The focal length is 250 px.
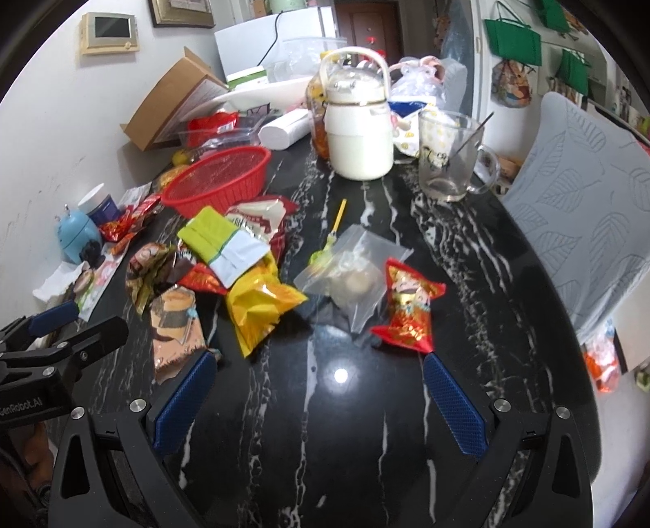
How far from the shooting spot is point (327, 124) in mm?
314

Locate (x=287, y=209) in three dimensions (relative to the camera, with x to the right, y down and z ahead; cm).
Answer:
(-4.1, -5.9, 26.6)

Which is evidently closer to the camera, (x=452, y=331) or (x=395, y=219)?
(x=452, y=331)

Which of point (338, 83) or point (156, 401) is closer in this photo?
point (156, 401)

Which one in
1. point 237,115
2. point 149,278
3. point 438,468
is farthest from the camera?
point 237,115

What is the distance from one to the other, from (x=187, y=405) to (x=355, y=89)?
0.34 metres

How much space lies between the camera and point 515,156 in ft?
4.95

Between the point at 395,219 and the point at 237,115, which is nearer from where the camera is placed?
the point at 395,219

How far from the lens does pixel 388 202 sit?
317 mm

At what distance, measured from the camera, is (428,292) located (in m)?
0.17

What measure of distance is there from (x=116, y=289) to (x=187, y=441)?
0.26m

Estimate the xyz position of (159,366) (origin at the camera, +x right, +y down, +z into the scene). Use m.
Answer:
(-0.138, 0.084, 0.163)

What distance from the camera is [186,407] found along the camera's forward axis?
0.239 ft

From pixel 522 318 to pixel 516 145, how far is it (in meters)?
2.15

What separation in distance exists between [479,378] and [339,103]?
0.34 metres

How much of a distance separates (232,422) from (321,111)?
0.43 metres

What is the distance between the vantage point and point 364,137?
0.30m

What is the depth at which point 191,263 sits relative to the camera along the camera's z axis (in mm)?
247

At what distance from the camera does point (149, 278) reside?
0.23 meters

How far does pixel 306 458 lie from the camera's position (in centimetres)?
13.2

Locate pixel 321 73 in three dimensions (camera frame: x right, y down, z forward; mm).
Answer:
(-3, -264, 274)

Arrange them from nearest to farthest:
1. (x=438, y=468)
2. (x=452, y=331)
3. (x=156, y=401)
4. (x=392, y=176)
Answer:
1. (x=156, y=401)
2. (x=438, y=468)
3. (x=452, y=331)
4. (x=392, y=176)

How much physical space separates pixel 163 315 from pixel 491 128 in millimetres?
2235
